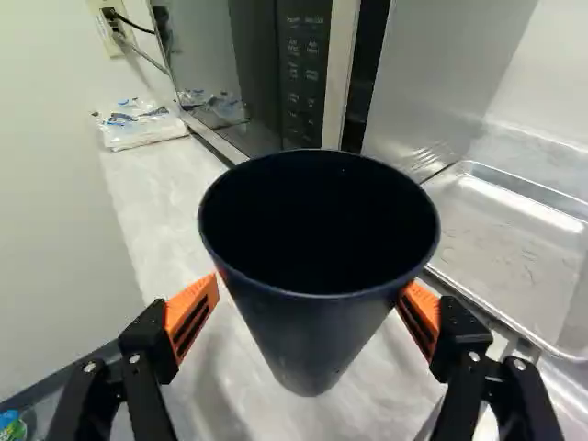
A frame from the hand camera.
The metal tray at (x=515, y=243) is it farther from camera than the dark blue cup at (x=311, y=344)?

yes

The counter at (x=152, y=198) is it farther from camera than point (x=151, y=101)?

no

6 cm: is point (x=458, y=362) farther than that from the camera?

yes

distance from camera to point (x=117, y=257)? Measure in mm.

762

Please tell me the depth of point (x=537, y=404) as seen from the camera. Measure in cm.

8.2

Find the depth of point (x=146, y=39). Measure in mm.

494

